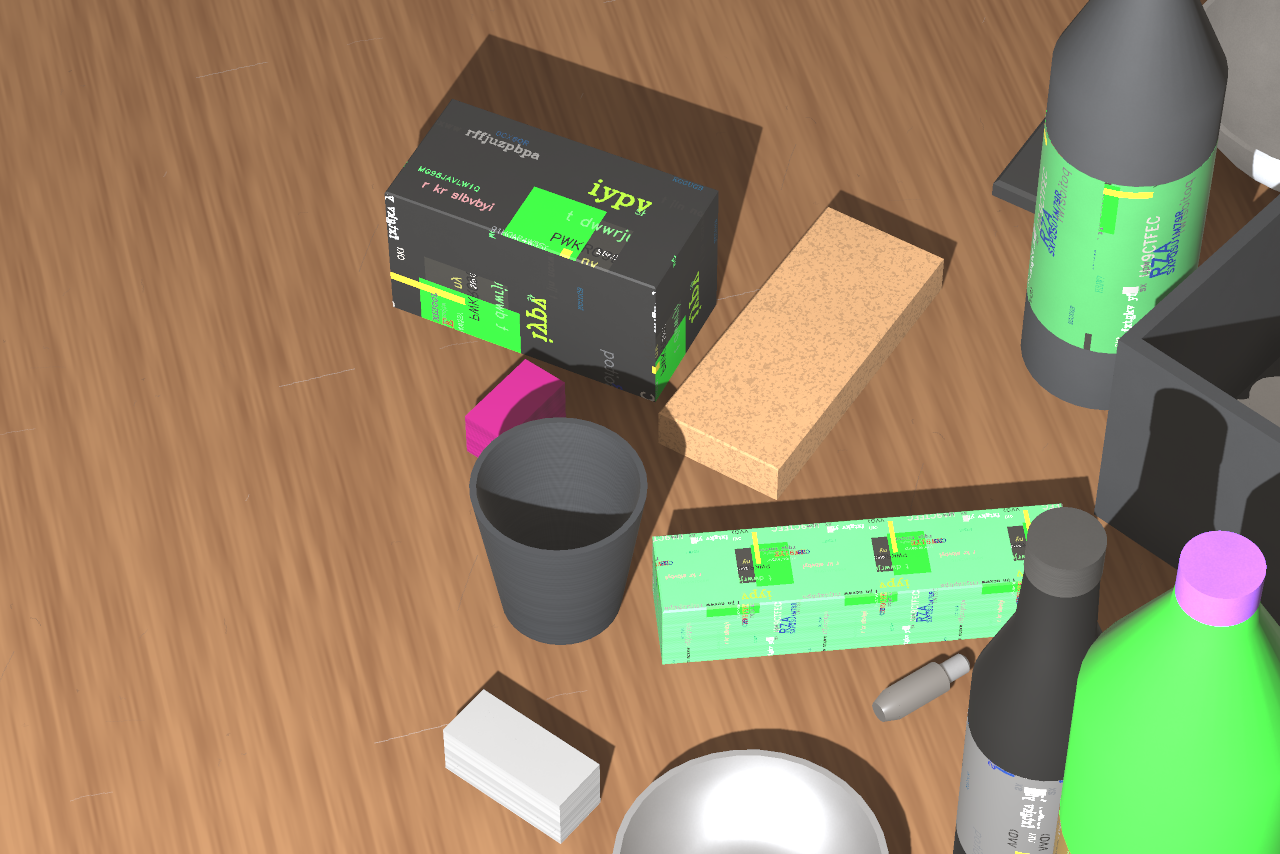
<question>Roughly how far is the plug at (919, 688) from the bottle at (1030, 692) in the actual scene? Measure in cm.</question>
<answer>18</answer>
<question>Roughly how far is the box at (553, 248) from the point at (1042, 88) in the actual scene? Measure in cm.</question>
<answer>31</answer>
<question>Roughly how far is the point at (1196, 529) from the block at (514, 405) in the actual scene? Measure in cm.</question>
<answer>31</answer>
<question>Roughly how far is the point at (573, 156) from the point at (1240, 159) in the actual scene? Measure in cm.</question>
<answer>32</answer>
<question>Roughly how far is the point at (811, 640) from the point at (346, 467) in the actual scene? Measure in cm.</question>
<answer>23</answer>
